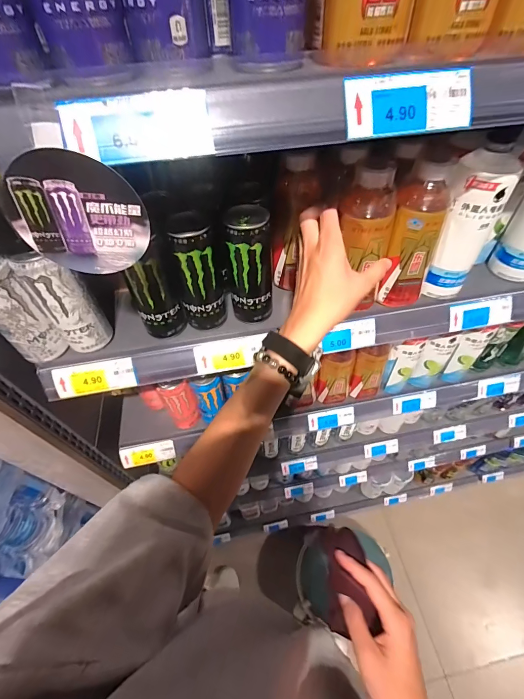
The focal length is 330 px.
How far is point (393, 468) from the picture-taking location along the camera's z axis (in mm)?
1167

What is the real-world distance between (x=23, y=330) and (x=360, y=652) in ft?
1.721

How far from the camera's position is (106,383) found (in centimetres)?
44.5

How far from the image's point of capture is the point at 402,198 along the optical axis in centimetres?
37.9

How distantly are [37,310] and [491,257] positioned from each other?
2.128 ft

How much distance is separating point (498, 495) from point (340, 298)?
1524 mm

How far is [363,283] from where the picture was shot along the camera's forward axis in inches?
13.57

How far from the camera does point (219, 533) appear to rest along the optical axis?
4.259ft

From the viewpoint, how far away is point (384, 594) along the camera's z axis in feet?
1.211

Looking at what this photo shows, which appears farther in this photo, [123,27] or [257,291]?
[257,291]

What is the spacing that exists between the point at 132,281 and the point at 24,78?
187 mm

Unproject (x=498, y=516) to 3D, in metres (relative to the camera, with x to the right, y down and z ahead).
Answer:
(0.980, 0.689, 1.345)

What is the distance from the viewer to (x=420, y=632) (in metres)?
1.173

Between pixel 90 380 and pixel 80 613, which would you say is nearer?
pixel 80 613

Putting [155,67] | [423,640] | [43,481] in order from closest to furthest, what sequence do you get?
[155,67], [43,481], [423,640]

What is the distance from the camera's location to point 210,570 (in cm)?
132.1

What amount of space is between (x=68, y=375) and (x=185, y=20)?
0.396 meters

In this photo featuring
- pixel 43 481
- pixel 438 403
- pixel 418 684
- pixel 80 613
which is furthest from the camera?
pixel 438 403

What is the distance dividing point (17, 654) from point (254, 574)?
1364 millimetres

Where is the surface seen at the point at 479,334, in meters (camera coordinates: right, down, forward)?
(0.395, -0.028, 0.591)

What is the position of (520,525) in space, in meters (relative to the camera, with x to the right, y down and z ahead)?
(1.056, 0.719, 1.327)

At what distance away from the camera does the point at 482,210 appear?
14.68 inches

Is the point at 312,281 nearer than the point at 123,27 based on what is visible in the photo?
No
